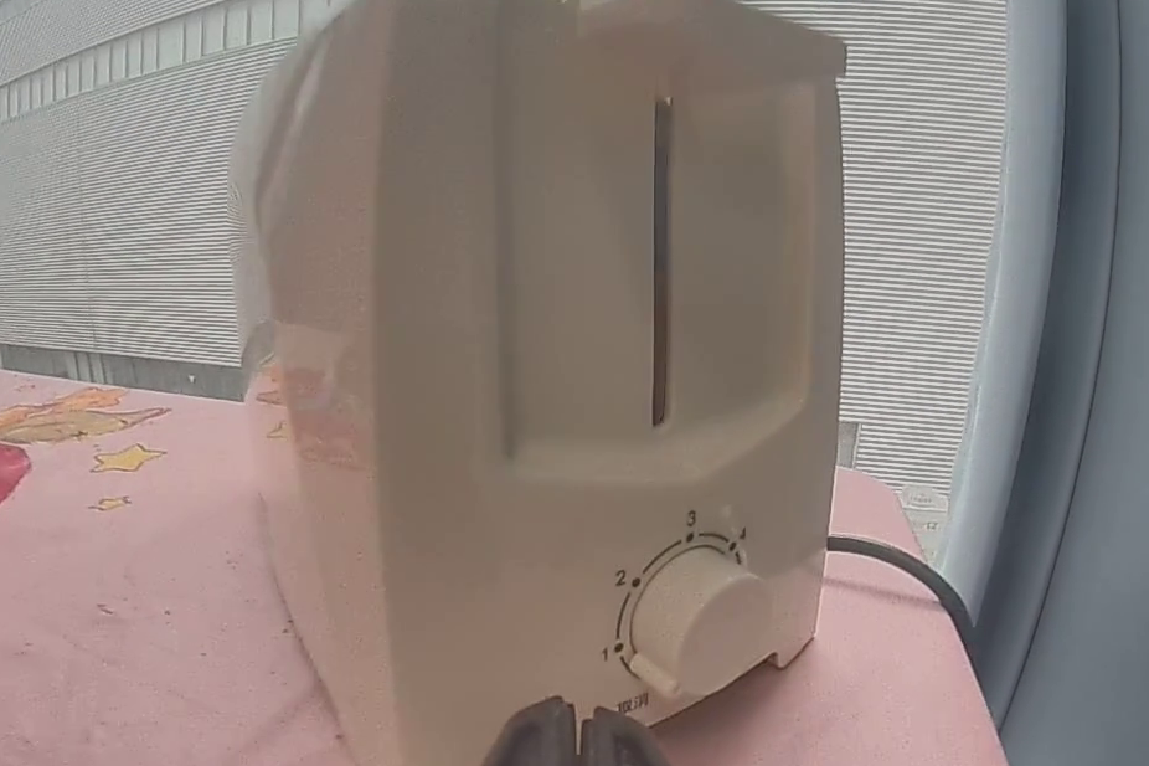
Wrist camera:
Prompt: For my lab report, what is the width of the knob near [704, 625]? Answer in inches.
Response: Approx. 1.3 in

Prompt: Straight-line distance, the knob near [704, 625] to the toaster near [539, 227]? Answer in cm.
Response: Approx. 8.3 cm

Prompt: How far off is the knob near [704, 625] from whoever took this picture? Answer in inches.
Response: Approx. 4.9 in

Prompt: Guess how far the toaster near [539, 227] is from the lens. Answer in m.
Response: Approx. 0.100 m

